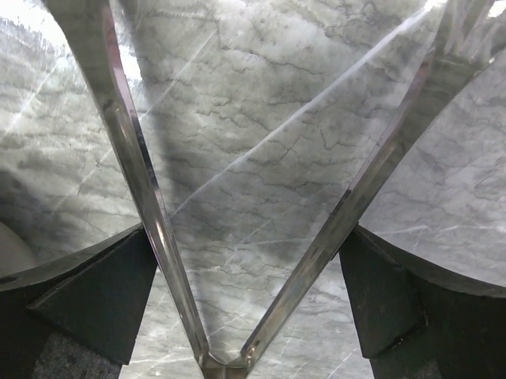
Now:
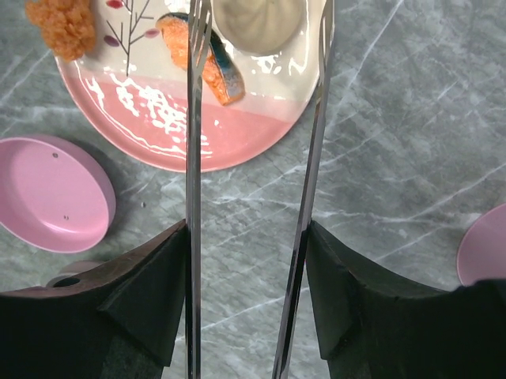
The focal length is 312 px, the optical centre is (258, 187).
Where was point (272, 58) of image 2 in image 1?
out of view
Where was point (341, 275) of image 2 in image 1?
on the gripper
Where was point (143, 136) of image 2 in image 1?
out of view
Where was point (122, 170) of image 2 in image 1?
out of view
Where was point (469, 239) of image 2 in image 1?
out of view
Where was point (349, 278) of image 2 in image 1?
on the gripper
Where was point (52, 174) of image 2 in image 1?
out of view
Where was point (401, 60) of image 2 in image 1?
out of view
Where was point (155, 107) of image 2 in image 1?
out of view
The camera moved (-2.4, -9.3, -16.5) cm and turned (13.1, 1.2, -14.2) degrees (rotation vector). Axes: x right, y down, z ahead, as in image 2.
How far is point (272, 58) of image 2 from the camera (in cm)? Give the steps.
In image 1: out of view, so can't triangulate
Depth by eye ≈ 22.9 cm
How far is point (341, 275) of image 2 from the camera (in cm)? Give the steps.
In image 1: it moves with the camera, so can't triangulate
Depth by eye ≈ 8.2 cm
